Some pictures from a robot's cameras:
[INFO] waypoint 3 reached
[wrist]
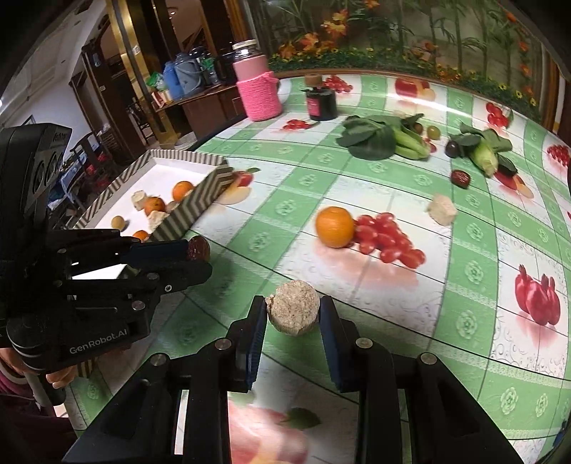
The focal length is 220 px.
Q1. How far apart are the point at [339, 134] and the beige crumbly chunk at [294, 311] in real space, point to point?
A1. Going straight from the point at [339, 134] to the beige crumbly chunk at [294, 311] covers 300mm.

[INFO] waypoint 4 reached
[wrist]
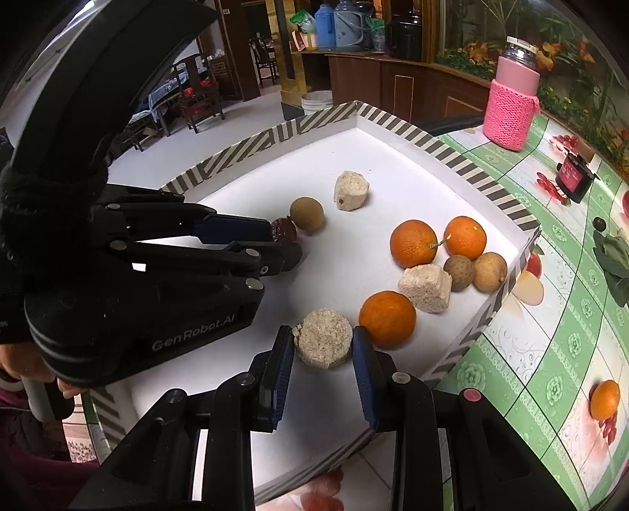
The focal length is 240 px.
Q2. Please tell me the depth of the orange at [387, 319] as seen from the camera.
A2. Measured from the camera, the orange at [387, 319] is 115mm away.

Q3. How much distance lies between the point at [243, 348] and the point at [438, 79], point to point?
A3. Taking depth into account, the point at [243, 348] and the point at [438, 79] are 1369mm apart.

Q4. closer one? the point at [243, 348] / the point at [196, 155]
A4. Of the point at [243, 348] and the point at [196, 155], the one in front from the camera's view is the point at [243, 348].

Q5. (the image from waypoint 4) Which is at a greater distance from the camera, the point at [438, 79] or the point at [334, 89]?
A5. Out of the point at [438, 79] and the point at [334, 89], the one further from the camera is the point at [334, 89].

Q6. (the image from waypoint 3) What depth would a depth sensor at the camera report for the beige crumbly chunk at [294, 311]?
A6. Looking through the camera, the beige crumbly chunk at [294, 311] is about 111mm away.

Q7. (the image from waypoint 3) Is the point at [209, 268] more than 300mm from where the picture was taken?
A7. no

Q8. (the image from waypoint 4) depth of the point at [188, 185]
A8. The camera sees the point at [188, 185] at a depth of 177mm.

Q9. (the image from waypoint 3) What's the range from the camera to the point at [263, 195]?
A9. Along the camera's viewing axis, the point at [263, 195] is 244mm out.

